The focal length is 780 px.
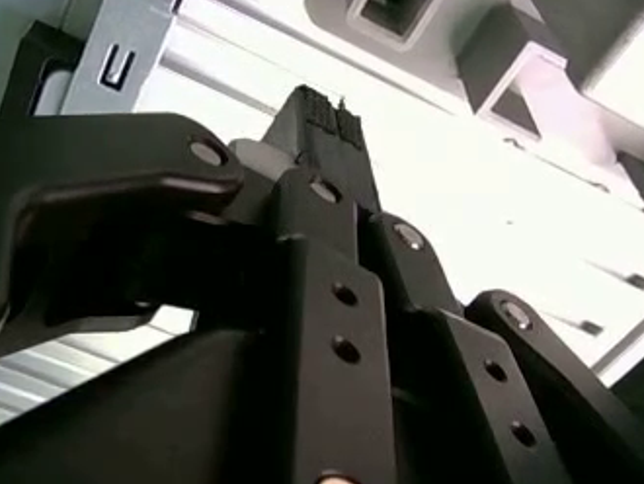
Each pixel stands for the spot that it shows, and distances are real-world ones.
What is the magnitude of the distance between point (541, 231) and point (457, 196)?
5.3 cm

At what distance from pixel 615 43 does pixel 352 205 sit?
0.118m

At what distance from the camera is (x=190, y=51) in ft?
1.186

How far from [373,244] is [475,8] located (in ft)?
0.812

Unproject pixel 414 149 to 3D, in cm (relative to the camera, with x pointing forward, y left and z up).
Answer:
(39.6, -4.6, 4.6)

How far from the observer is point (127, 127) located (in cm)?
11.4

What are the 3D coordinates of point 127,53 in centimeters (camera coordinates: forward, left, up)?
(18.1, 4.6, 4.4)

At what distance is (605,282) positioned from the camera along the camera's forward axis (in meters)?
0.450

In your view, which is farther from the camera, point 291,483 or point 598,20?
point 598,20

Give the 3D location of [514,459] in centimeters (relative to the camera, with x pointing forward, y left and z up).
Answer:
(8.9, -2.2, -2.5)

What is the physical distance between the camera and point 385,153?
39.7 cm

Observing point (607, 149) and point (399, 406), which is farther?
point (607, 149)

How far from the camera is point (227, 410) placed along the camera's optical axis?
0.083 meters

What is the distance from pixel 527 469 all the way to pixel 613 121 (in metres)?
0.326

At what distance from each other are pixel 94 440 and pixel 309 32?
0.311 metres

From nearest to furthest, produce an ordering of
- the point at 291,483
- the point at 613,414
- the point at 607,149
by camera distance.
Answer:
the point at 291,483, the point at 613,414, the point at 607,149

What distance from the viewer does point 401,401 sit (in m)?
0.103

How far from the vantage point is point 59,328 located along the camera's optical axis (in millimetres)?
103

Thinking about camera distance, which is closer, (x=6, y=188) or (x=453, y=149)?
(x=6, y=188)

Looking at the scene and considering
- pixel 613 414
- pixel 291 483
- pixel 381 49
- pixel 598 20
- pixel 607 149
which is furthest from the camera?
pixel 607 149

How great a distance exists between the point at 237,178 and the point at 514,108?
0.859 feet

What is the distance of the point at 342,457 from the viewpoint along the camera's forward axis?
2.91 inches

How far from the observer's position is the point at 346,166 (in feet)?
0.490
